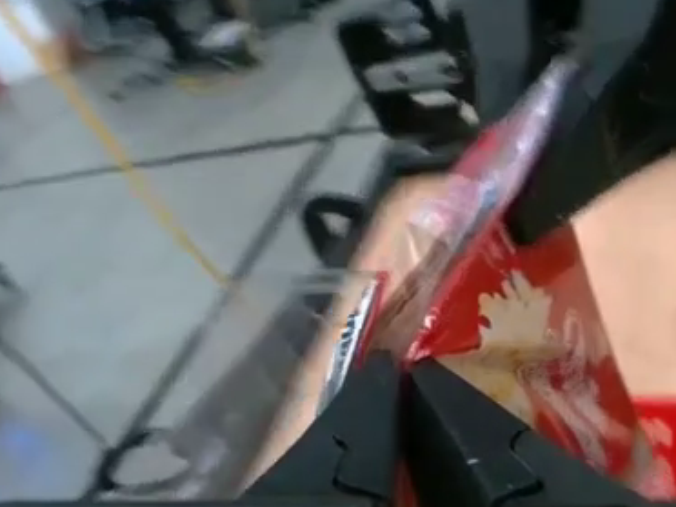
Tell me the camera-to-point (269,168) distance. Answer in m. roughly 2.71 m
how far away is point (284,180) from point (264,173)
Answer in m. roughly 0.16 m
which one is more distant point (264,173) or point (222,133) point (222,133)
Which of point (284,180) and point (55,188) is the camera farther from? point (55,188)
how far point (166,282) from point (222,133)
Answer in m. roughly 1.22 m
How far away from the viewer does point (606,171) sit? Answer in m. roughly 0.15 m
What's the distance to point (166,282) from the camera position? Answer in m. roughly 2.27 m
